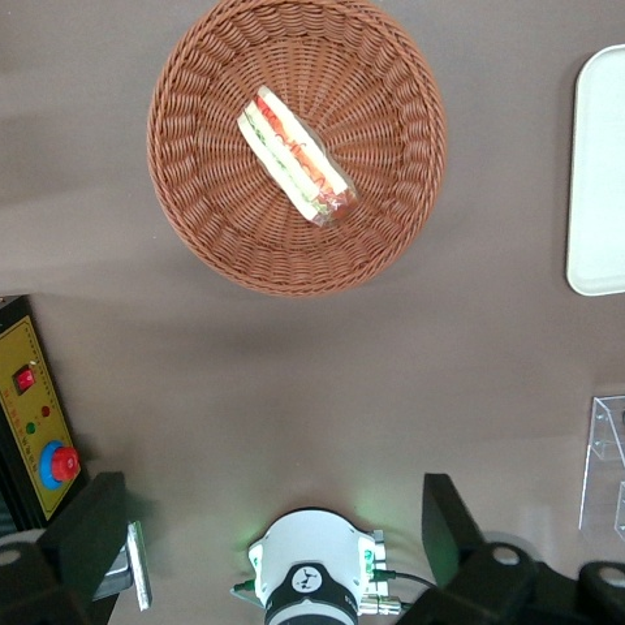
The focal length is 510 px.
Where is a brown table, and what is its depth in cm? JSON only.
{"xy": [287, 379], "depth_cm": 65.1}
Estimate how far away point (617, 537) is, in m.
0.75
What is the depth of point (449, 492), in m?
0.13
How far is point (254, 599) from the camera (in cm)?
78.9
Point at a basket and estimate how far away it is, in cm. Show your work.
Position in the image: (194, 195)
Endpoints: (147, 147), (445, 147)
Size in pixels = 445 - 147 = 298 px
Real size ≈ 29.0 cm
Depth = focal length × real size / size in pixels = 510 × 29.0 / 298 = 49.6 cm
